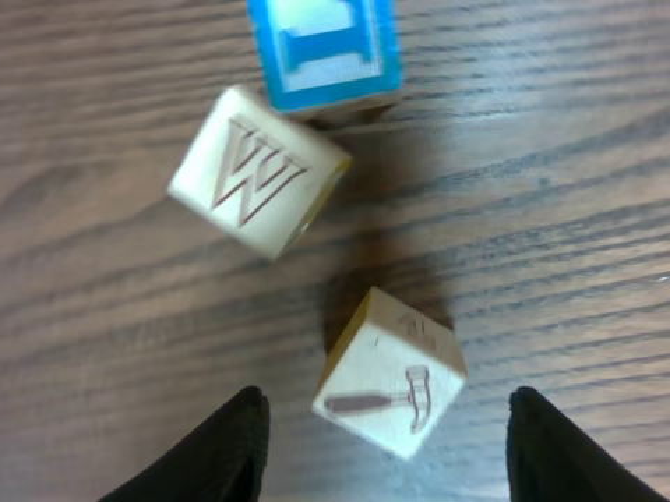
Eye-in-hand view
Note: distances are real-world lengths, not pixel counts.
<question>Length of the straight line joining the spot at pixel x=50, y=346 and the spot at pixel x=512, y=38?</question>
<answer>17.3 centimeters.</answer>
<question>Tell me the distance between the camera and the spot at pixel x=480, y=444.</question>
<answer>14.5 centimeters.</answer>
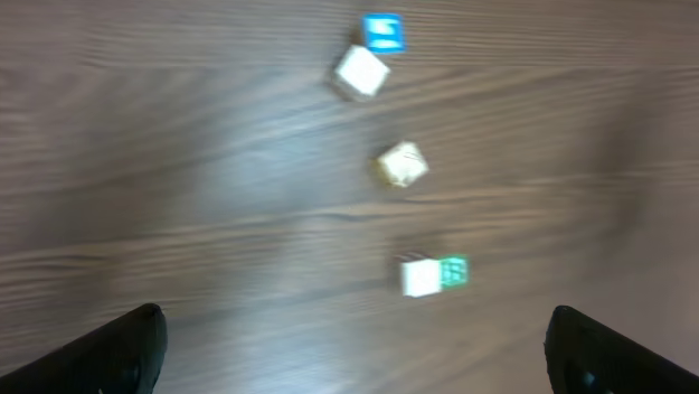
<question>Length of the straight line joining the spot at pixel x=579, y=184 and the spot at pixel x=263, y=85?</question>
<answer>37.0 centimeters.</answer>
<question>Tell me the distance between the camera and the spot at pixel x=102, y=359.</question>
<answer>7.1 centimeters.</answer>
